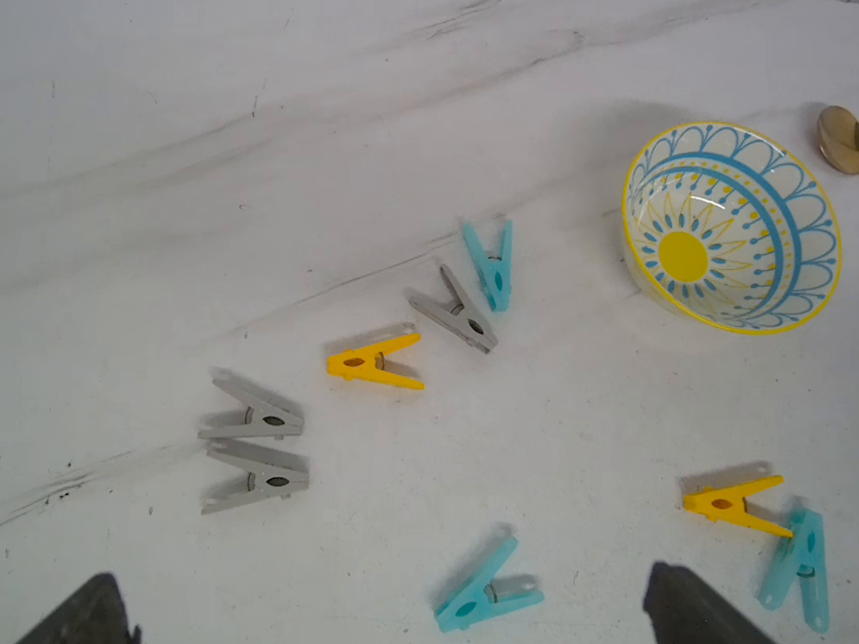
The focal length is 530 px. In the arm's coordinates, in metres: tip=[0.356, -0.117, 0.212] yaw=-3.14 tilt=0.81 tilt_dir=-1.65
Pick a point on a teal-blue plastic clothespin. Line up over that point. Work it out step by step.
Teal-blue plastic clothespin: pixel (799, 559)
Where the gripper would land: (341, 521)
Error right in the image ≈ 0.242 m
Error up in the image ≈ -0.018 m
Image right, in the arm's axes = (cos(yaw), sin(yaw)) = (cos(-3.14), sin(-3.14)) = (-1.000, -0.002)
Image up, in the arm's axes = (-sin(yaw), cos(yaw)) = (0.002, -1.000)
Move = error right × image right + error up × image up = 0.242 × (-1.000, -0.002) + (-0.018) × (0.002, -1.000) = (-0.242, 0.018) m
Target = tip + move = (0.356, -0.117) + (-0.242, 0.018) = (0.114, -0.099) m
Distance to move = √((-0.242)² + 0.018²) = 0.243 m
Lined up before the move (within 0.02 m)? 0.243 ≥ 0.02, so no
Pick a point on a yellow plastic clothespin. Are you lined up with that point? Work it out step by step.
Yellow plastic clothespin: pixel (720, 503)
Where the gripper would land: (341, 521)
Error right in the image ≈ 0.209 m
Error up in the image ≈ 0.008 m
Image right, in the arm's axes = (cos(yaw), sin(yaw)) = (cos(-3.14), sin(-3.14)) = (-1.000, -0.002)
Image up, in the arm's axes = (-sin(yaw), cos(yaw)) = (0.002, -1.000)
Move = error right × image right + error up × image up = 0.209 × (-1.000, -0.002) + 0.008 × (0.002, -1.000) = (-0.209, -0.008) m
Target = tip + move = (0.356, -0.117) + (-0.209, -0.008) = (0.147, -0.125) m
Distance to move = √((-0.209)² + (-0.008)²) = 0.209 m
Lined up (within 0.02 m)? 0.209 ≥ 0.02, so no
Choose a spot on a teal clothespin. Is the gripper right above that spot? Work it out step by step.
Teal clothespin: pixel (494, 266)
Where the gripper would land: (341, 521)
Error right in the image ≈ 0.090 m
Error up in the image ≈ 0.135 m
Image right, in the arm's axes = (cos(yaw), sin(yaw)) = (cos(-3.14), sin(-3.14)) = (-1.000, -0.002)
Image up, in the arm's axes = (-sin(yaw), cos(yaw)) = (0.002, -1.000)
Move = error right × image right + error up × image up = 0.090 × (-1.000, -0.002) + 0.135 × (0.002, -1.000) = (-0.090, -0.135) m
Target = tip + move = (0.356, -0.117) + (-0.090, -0.135) = (0.266, -0.252) m
Distance to move = √((-0.090)² + (-0.135)²) = 0.162 m
Lined up (within 0.02 m)? 0.162 ≥ 0.02, so no
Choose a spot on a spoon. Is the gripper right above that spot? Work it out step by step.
Spoon: pixel (841, 135)
Where the gripper would land: (341, 521)
Error right in the image ≈ 0.340 m
Error up in the image ≈ 0.230 m
Image right, in the arm's axes = (cos(yaw), sin(yaw)) = (cos(-3.14), sin(-3.14)) = (-1.000, -0.002)
Image up, in the arm's axes = (-sin(yaw), cos(yaw)) = (0.002, -1.000)
Move = error right × image right + error up × image up = 0.340 × (-1.000, -0.002) + 0.230 × (0.002, -1.000) = (-0.340, -0.231) m
Target = tip + move = (0.356, -0.117) + (-0.340, -0.231) = (0.016, -0.348) m
Distance to move = √((-0.340)² + (-0.231)²) = 0.411 m
Lined up (within 0.02 m)? 0.411 ≥ 0.02, so no
